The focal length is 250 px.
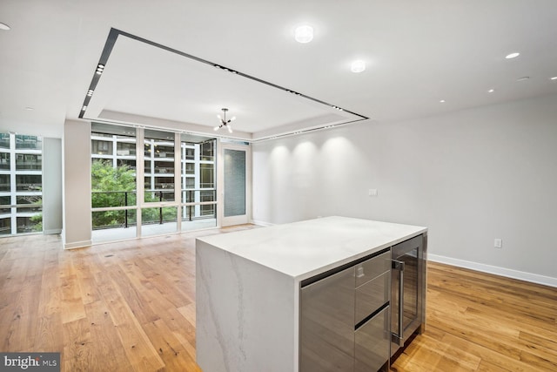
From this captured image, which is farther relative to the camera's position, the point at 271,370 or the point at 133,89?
the point at 133,89

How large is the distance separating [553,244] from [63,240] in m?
8.46

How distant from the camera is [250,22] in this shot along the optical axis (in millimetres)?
1913

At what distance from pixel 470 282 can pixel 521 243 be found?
958 millimetres

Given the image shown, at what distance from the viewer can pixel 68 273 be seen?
3.68 meters

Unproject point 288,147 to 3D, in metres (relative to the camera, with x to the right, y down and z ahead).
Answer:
(0.27, -1.02, 6.80)

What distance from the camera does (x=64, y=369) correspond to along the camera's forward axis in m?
1.78

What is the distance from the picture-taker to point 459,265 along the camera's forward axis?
408 centimetres

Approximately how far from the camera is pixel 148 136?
19.5ft

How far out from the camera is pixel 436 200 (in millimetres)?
4301

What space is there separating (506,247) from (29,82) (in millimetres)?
6454

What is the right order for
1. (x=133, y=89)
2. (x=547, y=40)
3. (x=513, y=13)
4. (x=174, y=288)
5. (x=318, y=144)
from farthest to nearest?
(x=318, y=144), (x=133, y=89), (x=174, y=288), (x=547, y=40), (x=513, y=13)

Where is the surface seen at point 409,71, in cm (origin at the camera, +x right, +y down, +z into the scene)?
(139, -122, 270)

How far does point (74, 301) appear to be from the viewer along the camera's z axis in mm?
2820

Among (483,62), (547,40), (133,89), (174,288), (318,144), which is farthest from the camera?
(318,144)

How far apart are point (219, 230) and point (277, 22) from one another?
18.9ft

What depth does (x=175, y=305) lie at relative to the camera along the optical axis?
276 cm

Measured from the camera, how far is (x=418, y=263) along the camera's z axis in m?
2.16

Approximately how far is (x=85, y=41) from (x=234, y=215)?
19.3ft

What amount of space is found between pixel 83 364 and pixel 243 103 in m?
3.88

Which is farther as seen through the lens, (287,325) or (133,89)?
(133,89)

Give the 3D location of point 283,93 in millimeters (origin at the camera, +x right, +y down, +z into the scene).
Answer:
(70, -1356, 3736)
